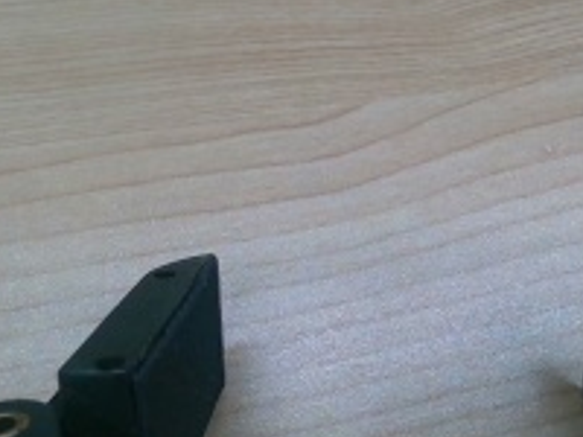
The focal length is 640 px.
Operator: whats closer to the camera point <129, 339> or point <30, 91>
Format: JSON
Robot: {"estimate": "point <129, 339>"}
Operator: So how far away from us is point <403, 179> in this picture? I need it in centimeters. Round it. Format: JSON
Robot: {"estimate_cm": 13}
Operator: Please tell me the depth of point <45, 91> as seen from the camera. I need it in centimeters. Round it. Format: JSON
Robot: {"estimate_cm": 15}
